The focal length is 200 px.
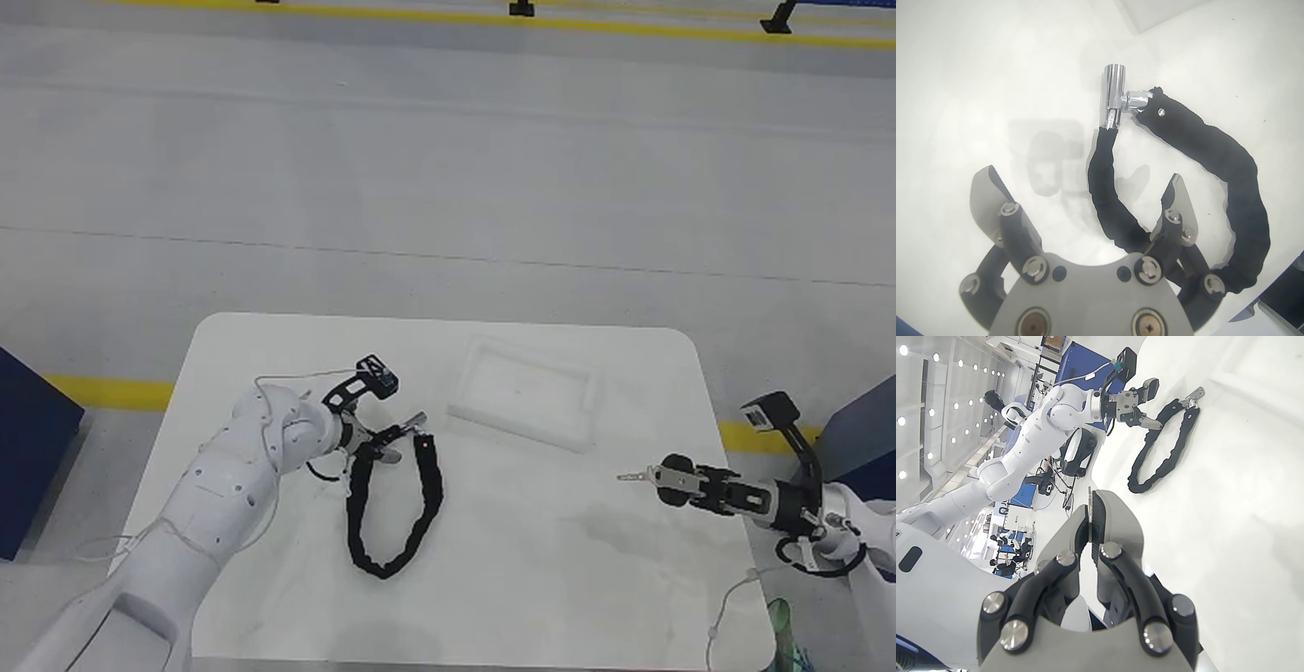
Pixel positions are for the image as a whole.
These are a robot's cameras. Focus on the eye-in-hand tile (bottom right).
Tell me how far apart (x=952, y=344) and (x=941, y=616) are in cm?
657.5

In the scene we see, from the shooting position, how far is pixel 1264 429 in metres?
0.30

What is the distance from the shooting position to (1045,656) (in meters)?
0.05

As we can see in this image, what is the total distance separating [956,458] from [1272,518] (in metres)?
7.09

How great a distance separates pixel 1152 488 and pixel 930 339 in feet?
19.36

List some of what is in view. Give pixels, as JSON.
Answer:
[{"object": "chain lock", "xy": [1162, 449]}]

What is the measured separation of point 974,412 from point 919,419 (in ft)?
7.84

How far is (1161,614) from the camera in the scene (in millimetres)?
65

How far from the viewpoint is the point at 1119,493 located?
62.7 centimetres

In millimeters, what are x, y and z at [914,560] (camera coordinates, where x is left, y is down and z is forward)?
(375, 115, 345)

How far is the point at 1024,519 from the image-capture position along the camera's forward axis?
4.34 meters

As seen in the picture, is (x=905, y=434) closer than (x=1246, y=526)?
No

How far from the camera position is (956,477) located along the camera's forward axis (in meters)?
5.28

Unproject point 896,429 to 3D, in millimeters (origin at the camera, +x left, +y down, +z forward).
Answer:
(4006, -1482, 3243)

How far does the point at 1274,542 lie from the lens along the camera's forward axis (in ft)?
0.84

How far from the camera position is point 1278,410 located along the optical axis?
0.27 meters

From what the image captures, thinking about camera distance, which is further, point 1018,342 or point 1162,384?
point 1018,342
